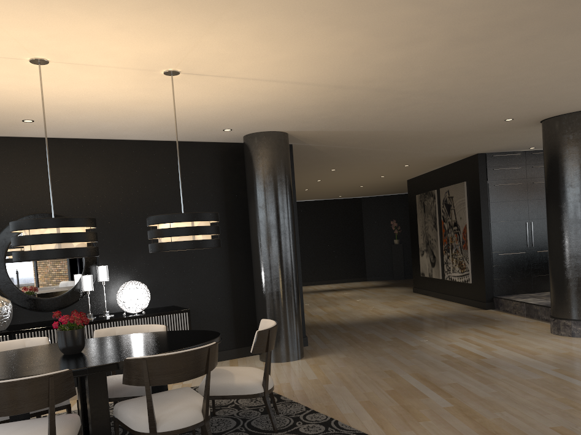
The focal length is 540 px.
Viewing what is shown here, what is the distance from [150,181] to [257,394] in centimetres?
336

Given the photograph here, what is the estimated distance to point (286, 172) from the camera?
6525 mm

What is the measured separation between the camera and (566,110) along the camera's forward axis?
6557 mm

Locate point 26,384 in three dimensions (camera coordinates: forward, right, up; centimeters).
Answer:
(275, -139, -87)

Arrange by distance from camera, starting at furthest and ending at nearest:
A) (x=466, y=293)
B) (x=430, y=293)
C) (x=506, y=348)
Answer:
(x=430, y=293), (x=466, y=293), (x=506, y=348)

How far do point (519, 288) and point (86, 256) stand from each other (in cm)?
810

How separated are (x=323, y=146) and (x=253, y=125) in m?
1.90

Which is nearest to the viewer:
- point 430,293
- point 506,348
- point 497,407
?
point 497,407

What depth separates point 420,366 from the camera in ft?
18.7

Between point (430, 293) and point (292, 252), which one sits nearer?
point (292, 252)

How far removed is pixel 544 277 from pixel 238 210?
232 inches

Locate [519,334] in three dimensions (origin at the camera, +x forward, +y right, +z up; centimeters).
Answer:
(702, 300, -154)

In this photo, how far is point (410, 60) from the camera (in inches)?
168

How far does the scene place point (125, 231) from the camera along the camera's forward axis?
6211mm

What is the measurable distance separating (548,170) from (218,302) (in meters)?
4.47

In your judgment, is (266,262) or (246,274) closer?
(266,262)

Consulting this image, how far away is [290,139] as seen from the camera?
7.05m

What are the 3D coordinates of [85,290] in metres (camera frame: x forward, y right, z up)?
(5.62, -2.15, -0.76)

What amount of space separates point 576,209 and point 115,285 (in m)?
5.56

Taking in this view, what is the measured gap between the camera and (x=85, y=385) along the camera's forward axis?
345 centimetres

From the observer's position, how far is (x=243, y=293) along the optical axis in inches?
270

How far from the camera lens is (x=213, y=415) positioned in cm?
439

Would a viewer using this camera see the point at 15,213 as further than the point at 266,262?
No
